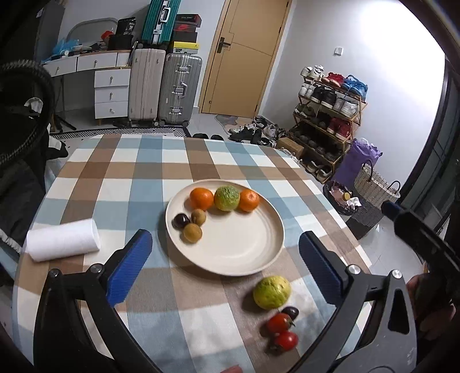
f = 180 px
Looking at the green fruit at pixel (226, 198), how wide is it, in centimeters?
4.9
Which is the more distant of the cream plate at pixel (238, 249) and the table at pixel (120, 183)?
table
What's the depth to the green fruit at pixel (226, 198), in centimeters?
32.6
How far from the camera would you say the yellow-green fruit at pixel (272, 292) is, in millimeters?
193
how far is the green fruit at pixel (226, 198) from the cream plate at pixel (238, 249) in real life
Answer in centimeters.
9.6
